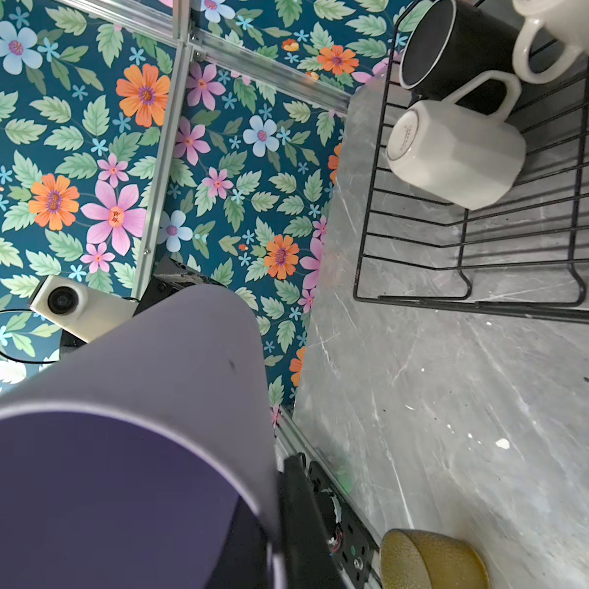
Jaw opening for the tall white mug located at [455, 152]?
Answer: approximately 11.5 centimetres
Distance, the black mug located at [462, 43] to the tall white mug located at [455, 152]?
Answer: approximately 9.9 centimetres
